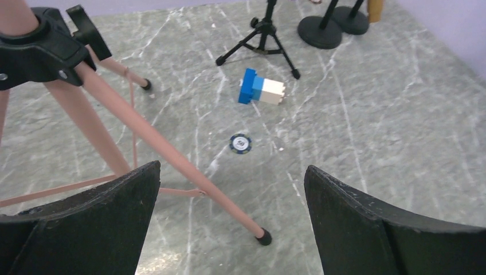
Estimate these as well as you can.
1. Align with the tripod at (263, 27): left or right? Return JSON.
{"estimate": "right"}
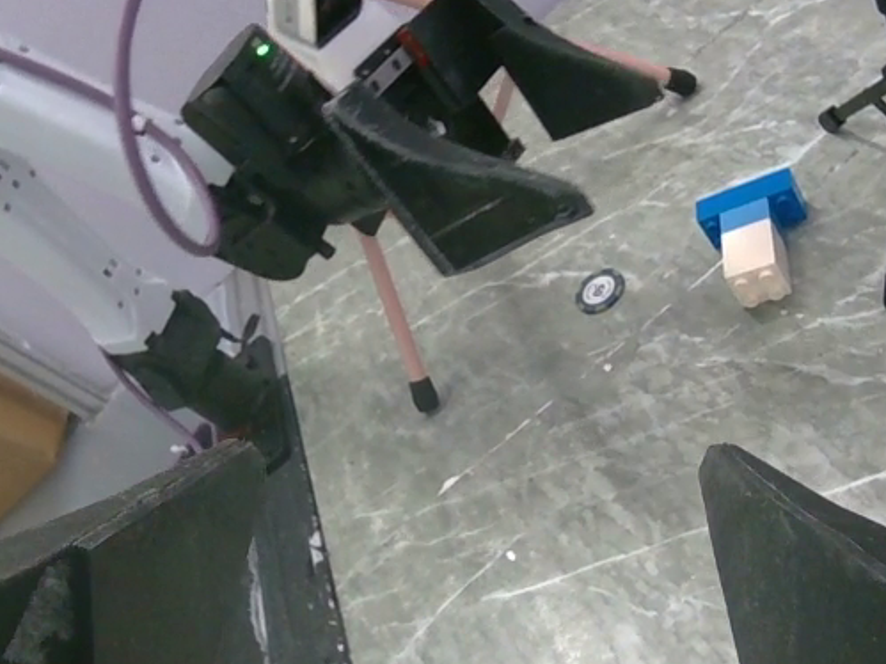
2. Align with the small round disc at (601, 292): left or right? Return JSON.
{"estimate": "right"}
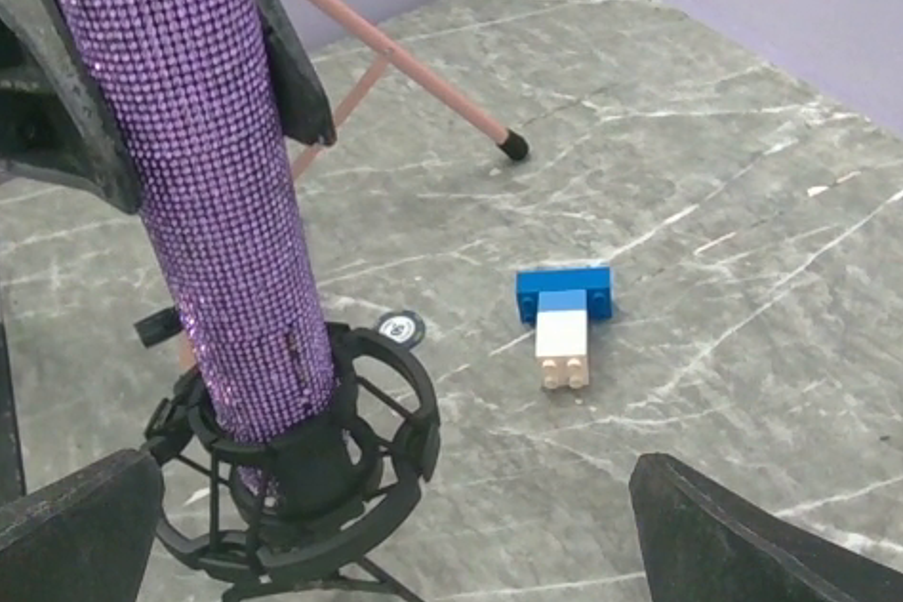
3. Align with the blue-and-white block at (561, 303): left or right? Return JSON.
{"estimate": "right"}
